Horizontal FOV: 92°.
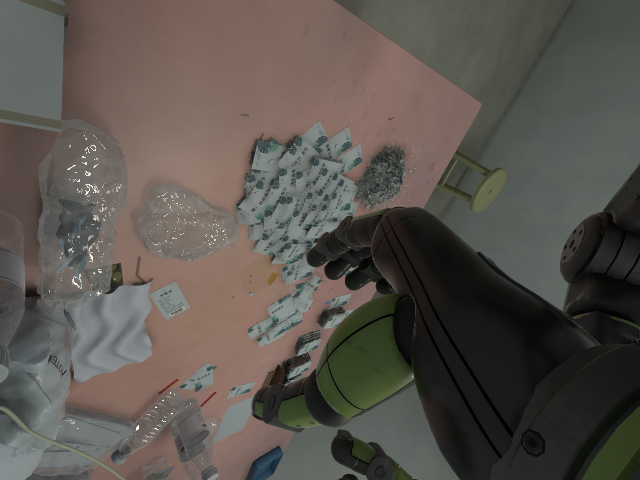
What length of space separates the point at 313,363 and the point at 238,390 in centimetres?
33.0

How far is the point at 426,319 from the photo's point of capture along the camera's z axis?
8.5cm

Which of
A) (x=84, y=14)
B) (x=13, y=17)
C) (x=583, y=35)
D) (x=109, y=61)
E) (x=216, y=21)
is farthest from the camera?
(x=583, y=35)

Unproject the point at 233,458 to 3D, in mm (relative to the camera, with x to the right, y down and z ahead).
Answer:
(-359, 906, 1293)

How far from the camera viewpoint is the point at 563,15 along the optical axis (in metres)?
2.239

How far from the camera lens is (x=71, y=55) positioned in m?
0.343

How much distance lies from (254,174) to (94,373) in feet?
1.643

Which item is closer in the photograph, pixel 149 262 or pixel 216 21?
pixel 216 21

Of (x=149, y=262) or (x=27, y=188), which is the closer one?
(x=27, y=188)

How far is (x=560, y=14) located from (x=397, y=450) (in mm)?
3245

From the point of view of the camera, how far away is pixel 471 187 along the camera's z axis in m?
2.742

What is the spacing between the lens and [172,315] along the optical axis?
2.119 feet

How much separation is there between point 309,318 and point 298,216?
0.443 m

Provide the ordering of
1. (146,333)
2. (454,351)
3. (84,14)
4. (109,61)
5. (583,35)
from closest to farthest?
1. (454,351)
2. (84,14)
3. (109,61)
4. (146,333)
5. (583,35)

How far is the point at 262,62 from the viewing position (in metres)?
0.467

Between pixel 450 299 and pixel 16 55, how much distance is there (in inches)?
14.92

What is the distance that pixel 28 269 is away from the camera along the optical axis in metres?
0.439

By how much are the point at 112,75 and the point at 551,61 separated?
9.723 feet

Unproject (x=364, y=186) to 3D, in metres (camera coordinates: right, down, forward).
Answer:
(0.108, -0.130, 0.755)

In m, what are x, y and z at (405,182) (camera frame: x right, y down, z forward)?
(0.241, -0.162, 0.880)

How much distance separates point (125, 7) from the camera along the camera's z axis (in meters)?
0.347

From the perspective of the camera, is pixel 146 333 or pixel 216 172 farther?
pixel 146 333

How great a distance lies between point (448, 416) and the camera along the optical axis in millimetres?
71
